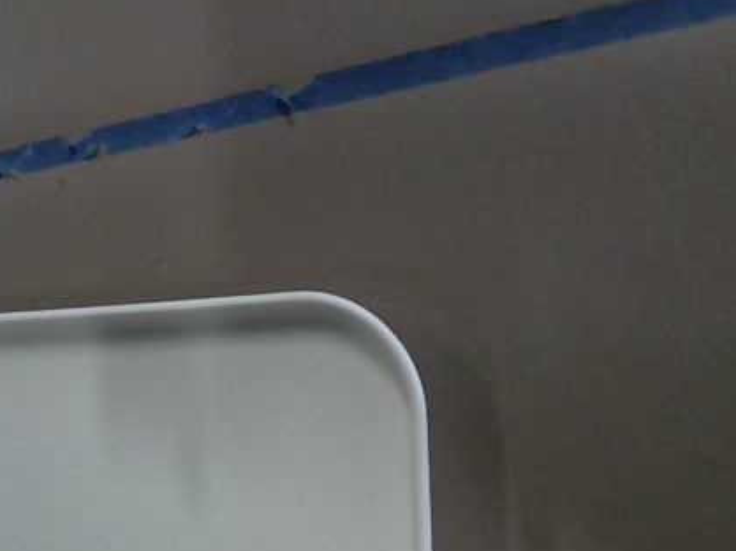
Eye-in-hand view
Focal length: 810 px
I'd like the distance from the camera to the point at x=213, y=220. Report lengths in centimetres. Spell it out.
twenty-six centimetres
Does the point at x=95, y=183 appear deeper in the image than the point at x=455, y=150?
yep
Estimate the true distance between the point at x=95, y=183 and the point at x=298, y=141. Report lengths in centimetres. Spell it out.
seven centimetres
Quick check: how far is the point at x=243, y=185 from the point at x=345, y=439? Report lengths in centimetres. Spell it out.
eight centimetres
